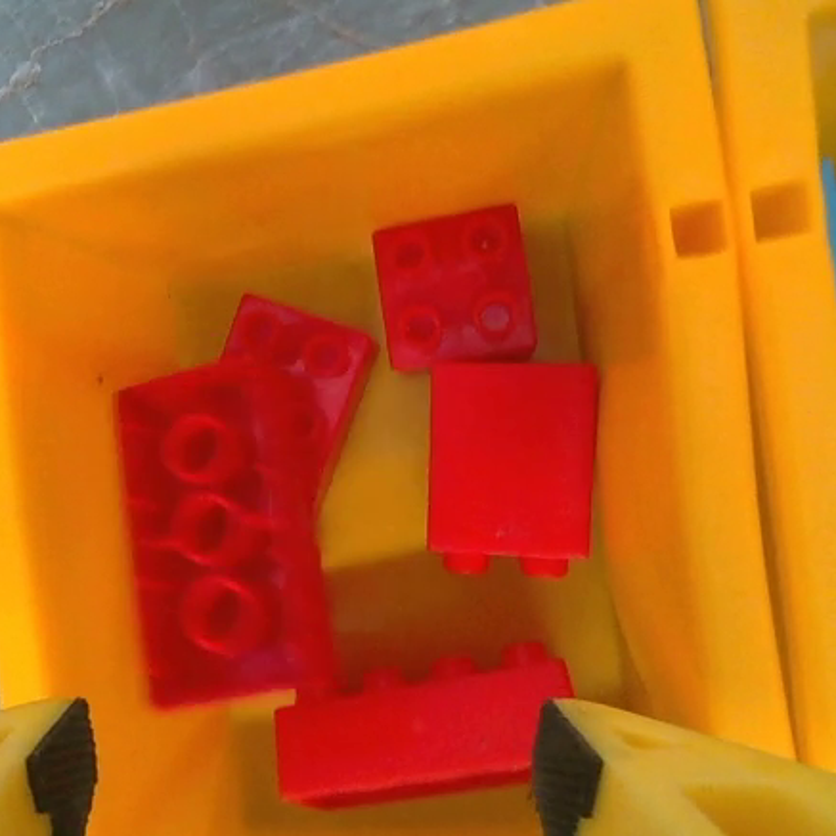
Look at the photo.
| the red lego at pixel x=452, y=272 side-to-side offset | Right 30 mm |
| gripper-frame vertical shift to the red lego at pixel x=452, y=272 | Up 38 mm |
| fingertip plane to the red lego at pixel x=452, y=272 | 89 mm |
